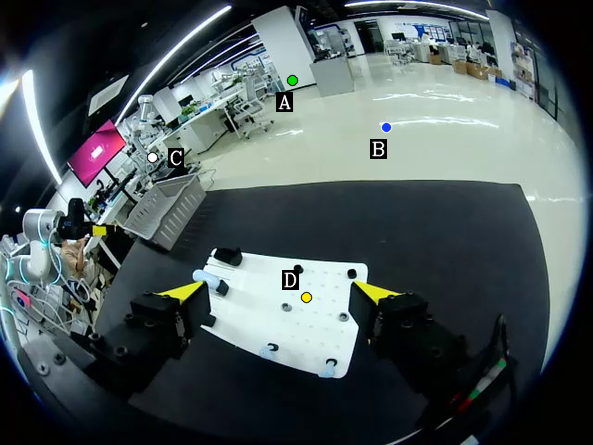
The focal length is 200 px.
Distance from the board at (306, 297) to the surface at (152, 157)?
10ft
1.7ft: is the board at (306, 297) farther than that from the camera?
nope
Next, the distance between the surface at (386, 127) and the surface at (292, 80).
12ft
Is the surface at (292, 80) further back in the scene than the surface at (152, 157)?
yep
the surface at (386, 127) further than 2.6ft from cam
yep
